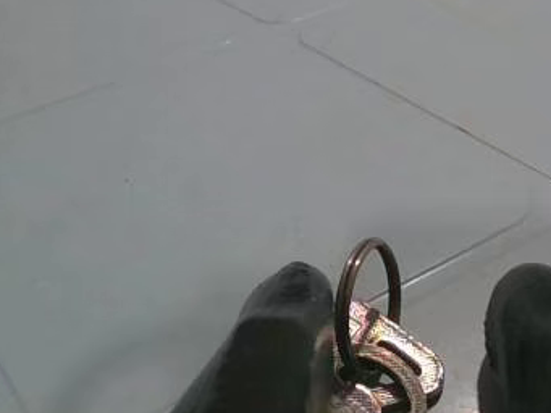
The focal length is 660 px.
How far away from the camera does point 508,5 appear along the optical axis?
0.640 feet

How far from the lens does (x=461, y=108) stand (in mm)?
158

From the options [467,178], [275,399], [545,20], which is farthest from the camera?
[545,20]

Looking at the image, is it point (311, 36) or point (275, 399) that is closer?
point (275, 399)

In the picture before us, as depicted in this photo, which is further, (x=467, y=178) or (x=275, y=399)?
(x=467, y=178)

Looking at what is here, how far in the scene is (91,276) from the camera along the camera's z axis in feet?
0.434

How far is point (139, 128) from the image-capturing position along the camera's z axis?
172 millimetres

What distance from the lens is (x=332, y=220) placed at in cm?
13.4

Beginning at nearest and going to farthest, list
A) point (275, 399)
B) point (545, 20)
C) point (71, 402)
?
point (275, 399) → point (71, 402) → point (545, 20)

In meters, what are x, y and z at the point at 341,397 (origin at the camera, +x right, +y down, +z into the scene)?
(0.010, 0.030, 0.102)

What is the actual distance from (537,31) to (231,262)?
0.374 feet

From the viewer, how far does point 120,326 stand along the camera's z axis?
0.395 ft

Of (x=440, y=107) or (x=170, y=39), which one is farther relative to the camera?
(x=170, y=39)

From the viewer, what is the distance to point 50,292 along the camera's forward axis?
0.131 metres

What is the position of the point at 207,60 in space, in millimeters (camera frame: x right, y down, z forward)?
(-19, -41, 195)

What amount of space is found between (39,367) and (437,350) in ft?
0.223

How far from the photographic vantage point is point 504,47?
0.177m

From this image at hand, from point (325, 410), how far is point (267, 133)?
0.082 metres

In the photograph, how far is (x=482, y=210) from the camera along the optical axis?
0.129 meters

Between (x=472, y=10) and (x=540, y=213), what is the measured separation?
93 millimetres

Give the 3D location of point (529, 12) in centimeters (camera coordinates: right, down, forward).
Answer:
(7.5, -5.7, 19.1)

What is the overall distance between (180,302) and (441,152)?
67 millimetres

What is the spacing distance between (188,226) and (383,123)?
0.177ft
